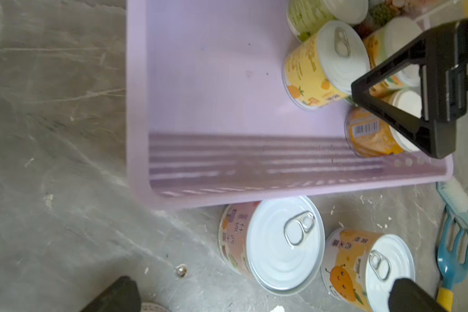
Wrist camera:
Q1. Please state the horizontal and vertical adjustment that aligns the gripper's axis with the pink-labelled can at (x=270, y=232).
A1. right by 0.8 cm / down by 6.6 cm

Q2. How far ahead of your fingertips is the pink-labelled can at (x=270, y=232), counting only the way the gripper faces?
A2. approximately 9.5 cm

